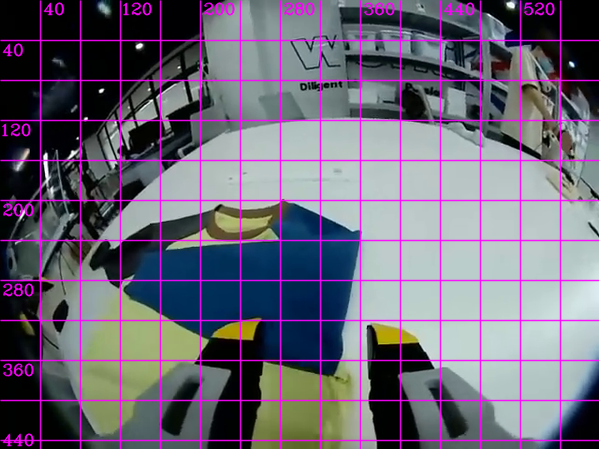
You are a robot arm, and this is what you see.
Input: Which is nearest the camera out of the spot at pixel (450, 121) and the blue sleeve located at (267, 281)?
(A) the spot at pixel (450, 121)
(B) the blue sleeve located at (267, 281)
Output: (B) the blue sleeve located at (267, 281)
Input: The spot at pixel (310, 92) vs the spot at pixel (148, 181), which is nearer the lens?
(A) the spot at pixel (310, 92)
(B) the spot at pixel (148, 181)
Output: (B) the spot at pixel (148, 181)
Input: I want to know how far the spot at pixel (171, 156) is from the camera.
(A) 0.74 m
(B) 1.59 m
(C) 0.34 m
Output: (B) 1.59 m
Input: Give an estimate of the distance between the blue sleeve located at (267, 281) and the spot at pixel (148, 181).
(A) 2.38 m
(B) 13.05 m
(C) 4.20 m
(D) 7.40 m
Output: (A) 2.38 m
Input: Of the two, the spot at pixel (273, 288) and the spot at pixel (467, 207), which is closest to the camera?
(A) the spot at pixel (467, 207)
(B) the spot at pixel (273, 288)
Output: (B) the spot at pixel (273, 288)
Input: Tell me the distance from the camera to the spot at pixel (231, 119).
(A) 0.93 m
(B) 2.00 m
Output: (B) 2.00 m
